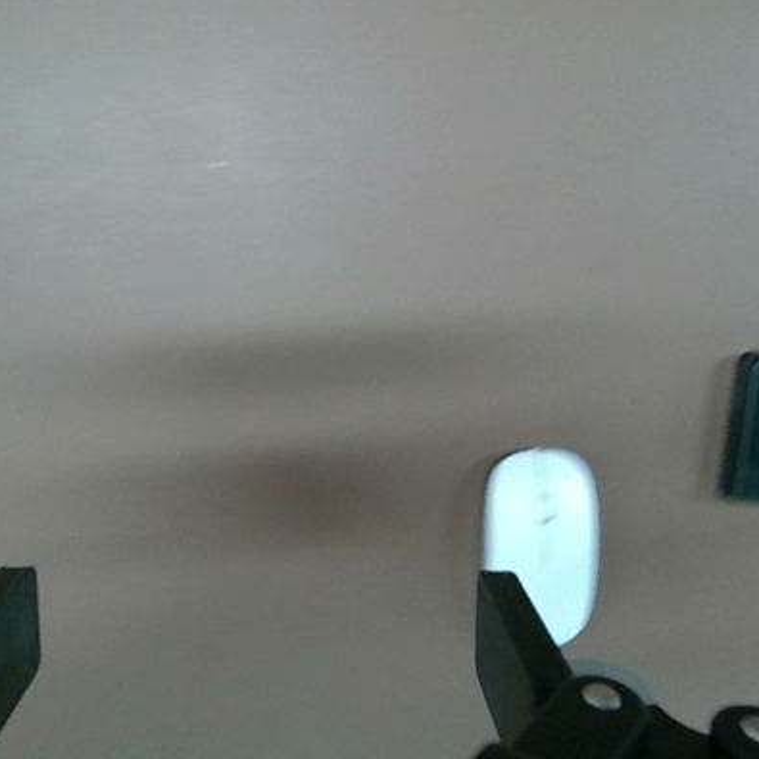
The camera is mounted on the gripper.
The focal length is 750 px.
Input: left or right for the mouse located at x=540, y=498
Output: right
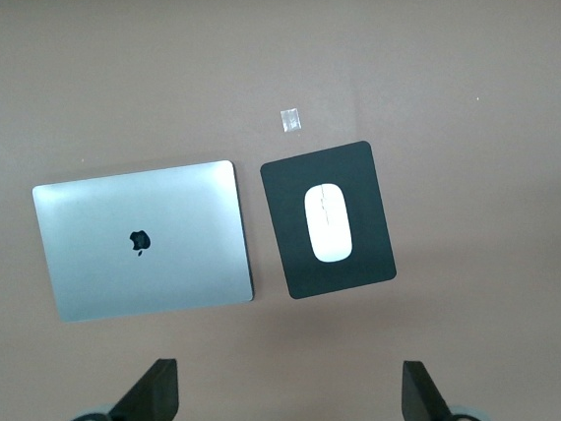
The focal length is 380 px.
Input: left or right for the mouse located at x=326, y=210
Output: right
